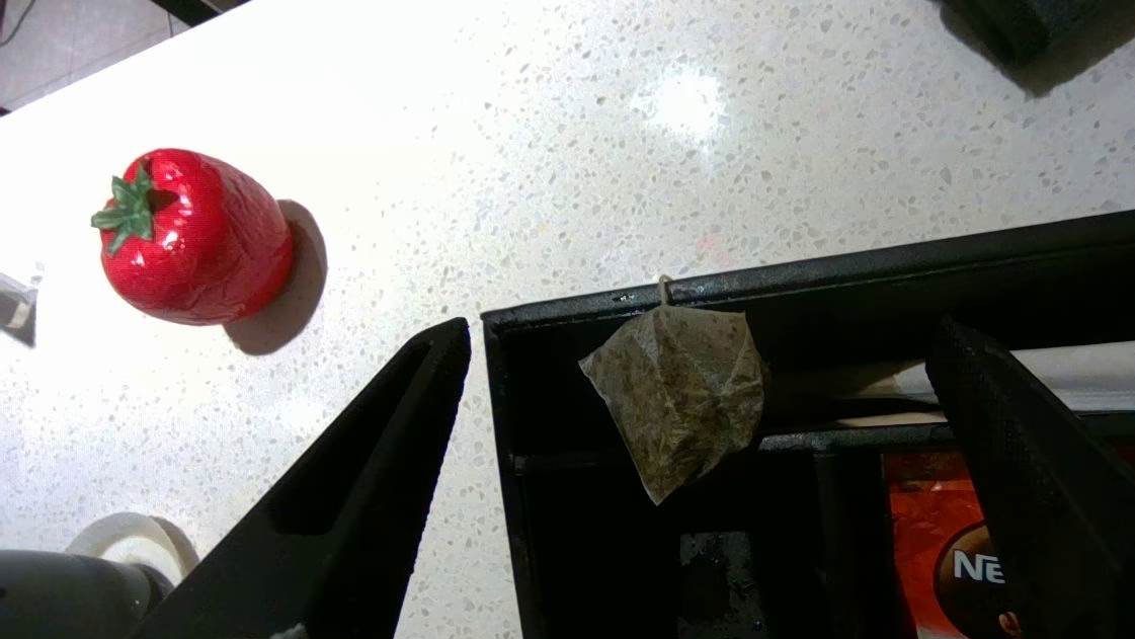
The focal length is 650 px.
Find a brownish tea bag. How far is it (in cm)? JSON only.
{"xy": [672, 405], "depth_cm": 14.0}
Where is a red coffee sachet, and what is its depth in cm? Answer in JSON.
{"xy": [943, 567], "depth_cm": 16.0}
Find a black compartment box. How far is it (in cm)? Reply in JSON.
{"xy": [912, 257], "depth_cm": 13.1}
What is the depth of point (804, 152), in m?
0.240
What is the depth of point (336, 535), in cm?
7.5
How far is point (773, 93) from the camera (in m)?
0.246
